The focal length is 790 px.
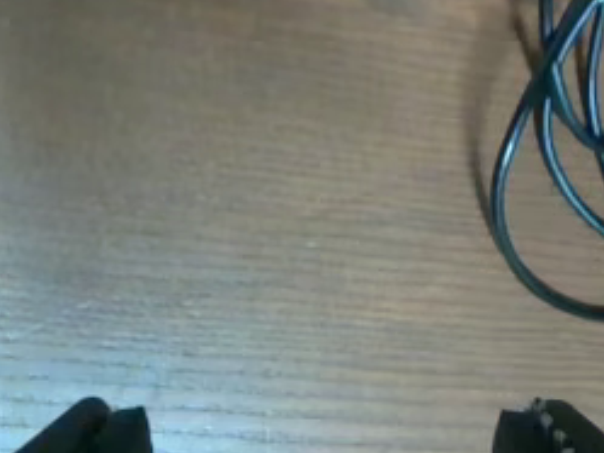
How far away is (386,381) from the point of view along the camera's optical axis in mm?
281

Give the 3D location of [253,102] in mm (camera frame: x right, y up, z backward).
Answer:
(-16, 41, -262)

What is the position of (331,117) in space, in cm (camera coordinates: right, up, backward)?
(1.0, 3.8, -27.0)

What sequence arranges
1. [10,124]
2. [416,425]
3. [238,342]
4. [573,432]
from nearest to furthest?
[573,432]
[10,124]
[238,342]
[416,425]

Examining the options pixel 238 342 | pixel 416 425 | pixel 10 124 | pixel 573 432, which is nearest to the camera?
pixel 573 432

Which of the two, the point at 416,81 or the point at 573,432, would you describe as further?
the point at 416,81

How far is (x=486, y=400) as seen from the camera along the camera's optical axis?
0.294 meters

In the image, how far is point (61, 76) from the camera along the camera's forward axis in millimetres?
243

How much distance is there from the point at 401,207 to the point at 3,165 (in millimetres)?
132

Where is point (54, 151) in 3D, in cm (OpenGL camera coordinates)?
(-7.6, 2.3, -24.4)

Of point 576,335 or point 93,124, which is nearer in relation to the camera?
point 93,124

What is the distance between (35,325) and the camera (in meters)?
0.246

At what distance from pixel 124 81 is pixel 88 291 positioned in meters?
0.067

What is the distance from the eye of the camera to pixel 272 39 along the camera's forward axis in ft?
0.861

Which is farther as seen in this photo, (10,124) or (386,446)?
(386,446)

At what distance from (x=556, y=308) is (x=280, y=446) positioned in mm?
116

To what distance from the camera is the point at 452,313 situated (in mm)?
288

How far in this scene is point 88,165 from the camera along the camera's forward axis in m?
0.247

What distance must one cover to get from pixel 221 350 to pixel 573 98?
0.163 meters

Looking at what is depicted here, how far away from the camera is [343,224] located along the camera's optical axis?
0.897 ft

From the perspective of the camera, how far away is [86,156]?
0.247 metres

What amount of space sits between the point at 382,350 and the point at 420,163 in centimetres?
6.7

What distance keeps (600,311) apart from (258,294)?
0.137 m
